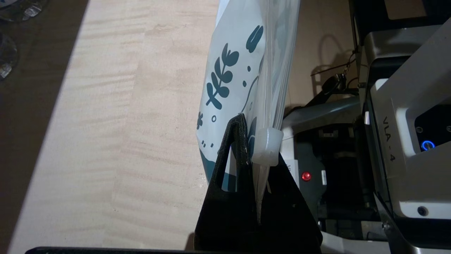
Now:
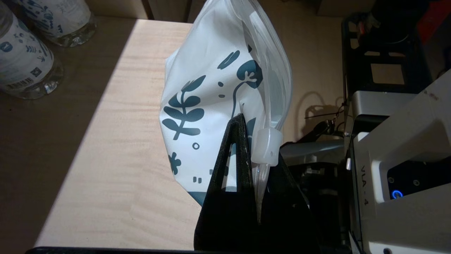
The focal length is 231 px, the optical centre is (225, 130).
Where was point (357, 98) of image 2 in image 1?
[371, 41]
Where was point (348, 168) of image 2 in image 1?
[367, 123]
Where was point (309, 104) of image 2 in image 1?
[315, 65]
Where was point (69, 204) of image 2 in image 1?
[41, 202]
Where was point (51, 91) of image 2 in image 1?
[6, 76]
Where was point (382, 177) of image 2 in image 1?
[410, 126]
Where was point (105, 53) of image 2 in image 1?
[63, 22]
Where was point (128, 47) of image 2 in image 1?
[89, 11]
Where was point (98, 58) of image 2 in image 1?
[56, 30]
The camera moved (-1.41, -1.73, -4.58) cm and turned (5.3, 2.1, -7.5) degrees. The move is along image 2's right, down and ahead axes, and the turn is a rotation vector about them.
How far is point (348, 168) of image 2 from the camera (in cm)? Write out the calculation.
Same point in image 1: (367, 123)
Lens distortion: small
Corrected for the turn = (367, 123) rotated by (-5.3, -2.1, 7.5) degrees = (355, 162)
Disparity in x = 355 - 348 = 7 px, too small to triangulate
Depth ≈ 39.8 cm
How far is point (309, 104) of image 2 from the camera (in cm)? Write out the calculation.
Same point in image 1: (315, 65)
Lens distortion: small
Corrected for the turn = (315, 65) rotated by (-5.3, -2.1, 7.5) degrees = (310, 99)
Disparity in y = 99 - 104 = -5 px, too small to triangulate
Depth ≈ 122.0 cm
